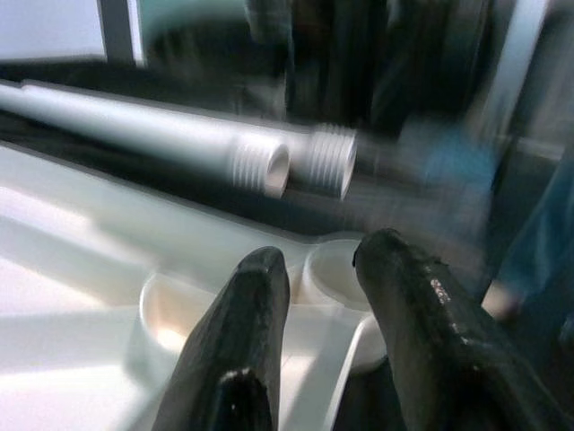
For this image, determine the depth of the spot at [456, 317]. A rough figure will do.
0.06m
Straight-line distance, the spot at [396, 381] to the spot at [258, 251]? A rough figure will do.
0.04m
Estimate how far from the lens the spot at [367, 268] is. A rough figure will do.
0.09m
